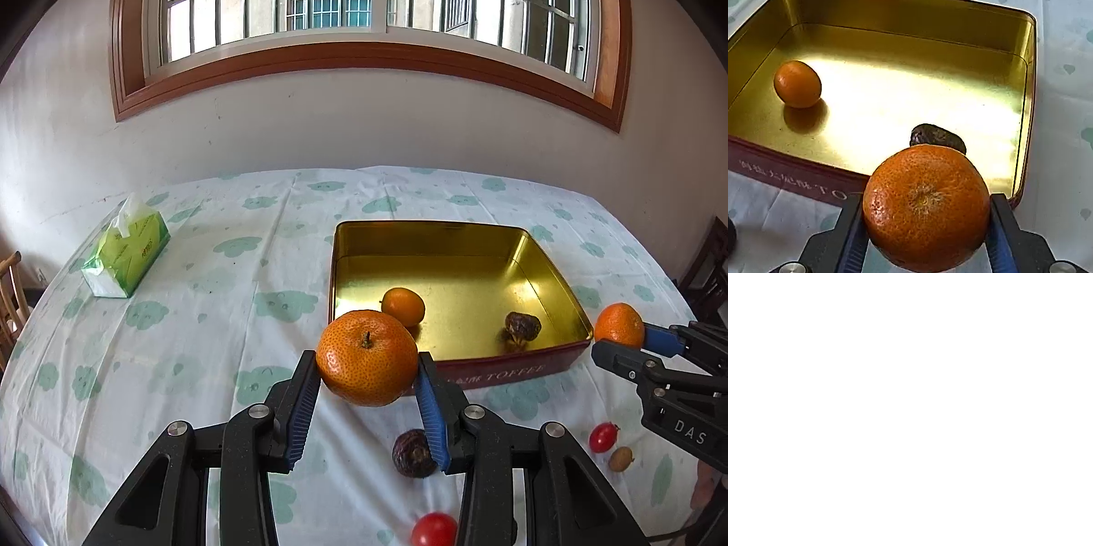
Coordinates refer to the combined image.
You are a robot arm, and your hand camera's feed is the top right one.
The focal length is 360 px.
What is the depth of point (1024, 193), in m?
0.228
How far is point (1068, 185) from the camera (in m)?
0.230
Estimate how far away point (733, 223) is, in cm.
21.0
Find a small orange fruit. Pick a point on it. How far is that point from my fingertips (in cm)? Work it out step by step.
Where the fingertips would meet: at (929, 211), depth: about 12.9 cm
Small orange fruit: at (798, 84), depth: about 25.6 cm
Ahead = object depth - fingertip depth = 25.6 - 12.9 = 12.7 cm
Right of the fingertips: about -9.6 cm
Down from the fingertips: about -5.8 cm
Straight-line distance = sqrt(ahead^2 + right^2 + down^2) = sqrt(12.7^2 + (-9.6)^2 + (-5.8)^2) = 16.9 cm
